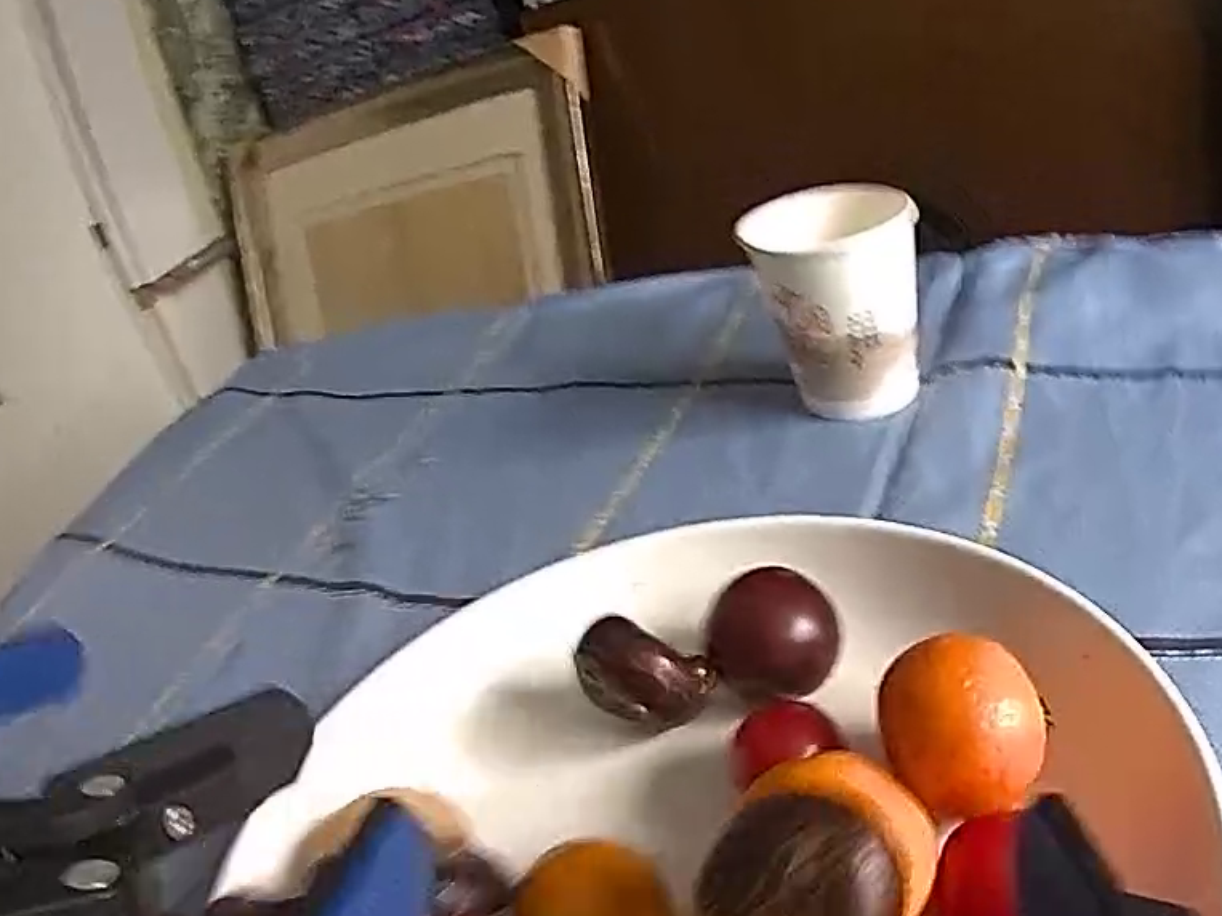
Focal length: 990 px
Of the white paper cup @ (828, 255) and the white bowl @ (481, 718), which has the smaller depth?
Looks like the white bowl.
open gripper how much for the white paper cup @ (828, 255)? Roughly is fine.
Around 6 cm, I'd say.
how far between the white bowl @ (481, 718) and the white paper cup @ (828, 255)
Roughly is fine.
About 22 cm apart.
